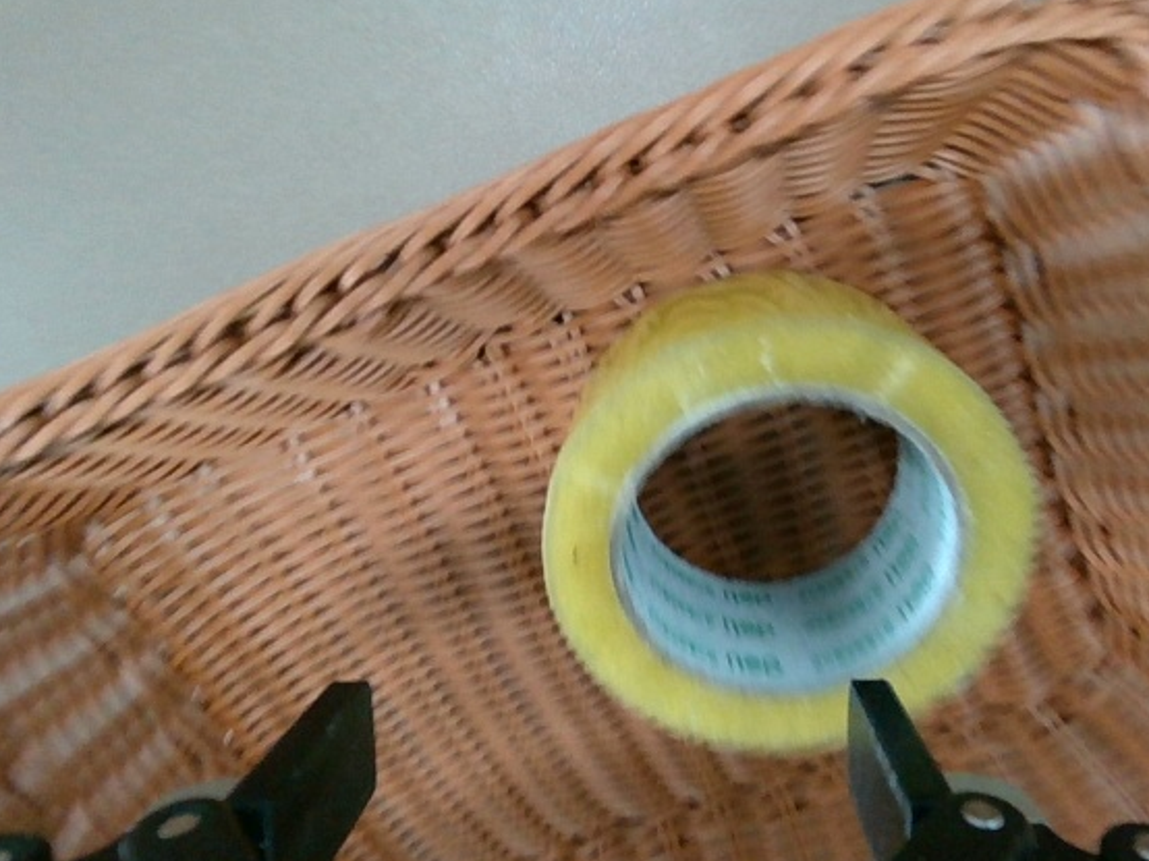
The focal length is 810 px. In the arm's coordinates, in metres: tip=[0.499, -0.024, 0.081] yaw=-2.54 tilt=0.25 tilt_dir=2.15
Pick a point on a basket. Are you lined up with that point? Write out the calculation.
Basket: at (272, 498)
Spot straight below the gripper: (619, 627)
Gap right in the picture ≈ -0.102 m
Gap up in the picture ≈ 0.010 m
Picture right, in the arm's axes = (cos(yaw), sin(yaw)) = (cos(-2.54), sin(-2.54)) = (-0.824, -0.566)
Picture up, in the arm's axes = (-sin(yaw), cos(yaw)) = (0.566, -0.824)
Move = gap right * picture right + gap up * picture up = -0.102 * (-0.824, -0.566) + 0.010 * (0.566, -0.824) = (0.090, 0.049) m
Goal = tip + move = (0.499, -0.024) + (0.090, 0.049) = (0.589, 0.025) m
Distance to move = sqrt(0.090^2 + 0.049^2) = 0.102 m
Lined up (within 0.02 m)? 0.102 >= 0.02, so no
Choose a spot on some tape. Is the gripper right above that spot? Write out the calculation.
Tape: at (743, 664)
Spot straight below the gripper: (619, 627)
Gap right in the picture ≈ 0.030 m
Gap up in the picture ≈ -0.020 m
Picture right, in the arm's axes = (cos(yaw), sin(yaw)) = (cos(-2.54), sin(-2.54)) = (-0.824, -0.566)
Picture up, in the arm's axes = (-sin(yaw), cos(yaw)) = (0.566, -0.824)
Move = gap right * picture right + gap up * picture up = 0.030 * (-0.824, -0.566) + (-0.020) * (0.566, -0.824) = (-0.036, -0.001) m
Goal = tip + move = (0.499, -0.024) + (-0.036, -0.001) = (0.463, -0.025) m
Distance to move = sqrt((-0.036)^2 + (-0.001)^2) = 0.036 m
Lined up (within 0.02 m)? 0.036 >= 0.02, so no
